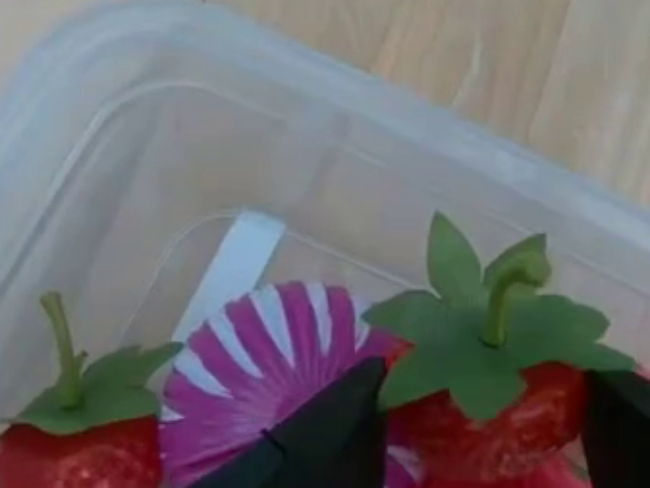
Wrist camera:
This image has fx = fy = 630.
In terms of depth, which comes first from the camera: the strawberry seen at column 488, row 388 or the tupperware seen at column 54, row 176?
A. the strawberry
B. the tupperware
A
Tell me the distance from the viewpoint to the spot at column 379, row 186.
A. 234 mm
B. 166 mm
B
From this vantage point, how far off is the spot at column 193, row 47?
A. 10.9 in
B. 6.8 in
B
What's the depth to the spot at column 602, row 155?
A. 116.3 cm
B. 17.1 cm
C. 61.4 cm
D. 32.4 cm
B
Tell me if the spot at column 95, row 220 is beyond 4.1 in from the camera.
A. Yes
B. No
A
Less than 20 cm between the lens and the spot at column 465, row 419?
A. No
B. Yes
B
